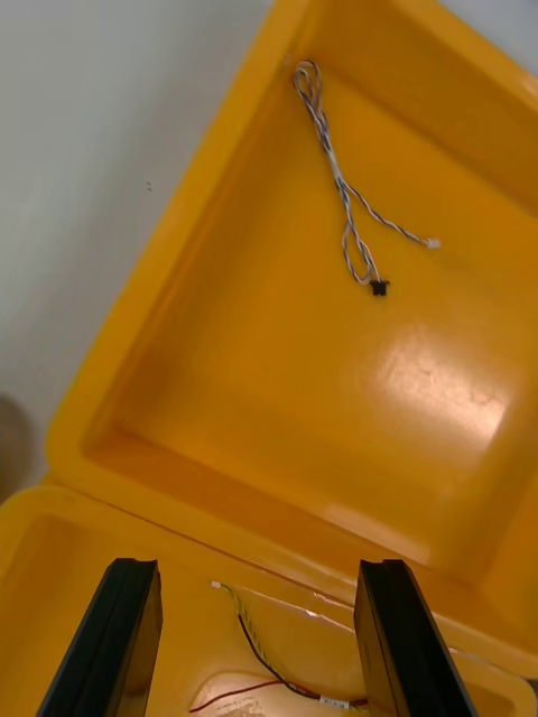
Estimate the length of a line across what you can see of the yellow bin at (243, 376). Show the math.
Physical size ~ 30.6 cm
Edges: (284, 577), (487, 44)
Apparent size = sqrt((487 - 284)**2 + (577 - 44)**2) = 570 px
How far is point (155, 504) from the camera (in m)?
0.223
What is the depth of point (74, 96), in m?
0.261
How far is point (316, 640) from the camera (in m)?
0.314
